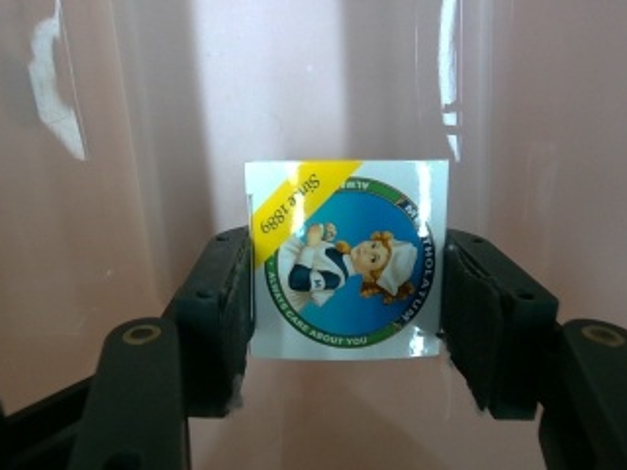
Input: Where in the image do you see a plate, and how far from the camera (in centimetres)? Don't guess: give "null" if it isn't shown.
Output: null
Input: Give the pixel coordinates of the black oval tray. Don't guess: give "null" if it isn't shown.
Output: null
Input: Let me know whether the small carton located at (347, 259) is farther from the camera than 20 centimetres. Yes or no? Don't guess: give "null" if it isn't shown.
Output: no
Input: how far away is pixel (214, 67) from the camera in this shot
Output: 16.4 centimetres
